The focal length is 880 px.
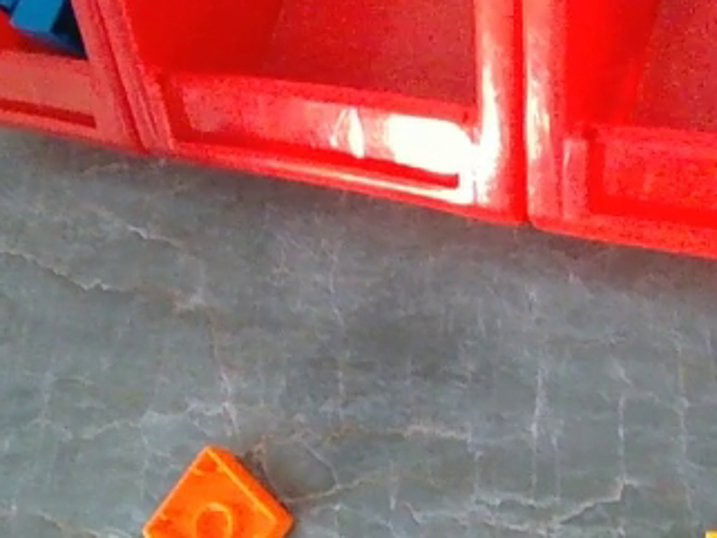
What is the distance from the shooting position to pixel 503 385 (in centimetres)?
23.1

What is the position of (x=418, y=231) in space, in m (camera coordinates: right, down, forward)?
(0.017, -0.011, 0.253)

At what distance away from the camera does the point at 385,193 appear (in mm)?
227

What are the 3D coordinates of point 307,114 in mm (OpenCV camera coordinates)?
(-13, -40, 227)

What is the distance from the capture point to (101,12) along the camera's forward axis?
236 mm

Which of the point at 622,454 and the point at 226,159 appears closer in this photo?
the point at 622,454

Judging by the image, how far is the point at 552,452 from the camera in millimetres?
221

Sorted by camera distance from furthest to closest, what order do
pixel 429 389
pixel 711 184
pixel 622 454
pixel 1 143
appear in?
pixel 1 143 > pixel 429 389 > pixel 622 454 > pixel 711 184

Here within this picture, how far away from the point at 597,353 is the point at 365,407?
6.6 centimetres

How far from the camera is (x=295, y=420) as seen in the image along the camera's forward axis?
25.3 cm

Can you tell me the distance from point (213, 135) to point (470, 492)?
0.122 metres

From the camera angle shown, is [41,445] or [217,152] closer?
[217,152]

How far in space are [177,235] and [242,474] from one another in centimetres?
8.7

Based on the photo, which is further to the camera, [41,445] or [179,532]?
[41,445]

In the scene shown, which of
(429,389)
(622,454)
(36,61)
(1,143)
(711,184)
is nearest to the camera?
(711,184)

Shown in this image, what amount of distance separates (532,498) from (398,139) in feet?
0.316

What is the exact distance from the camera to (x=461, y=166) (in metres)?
0.208

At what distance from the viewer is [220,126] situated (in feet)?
0.813

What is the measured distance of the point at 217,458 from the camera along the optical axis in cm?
24.3

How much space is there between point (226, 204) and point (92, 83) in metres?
0.055

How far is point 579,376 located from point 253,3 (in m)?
0.153

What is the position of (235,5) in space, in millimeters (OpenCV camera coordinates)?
(-38, -81, 270)

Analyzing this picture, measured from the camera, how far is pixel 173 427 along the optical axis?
27.0 cm
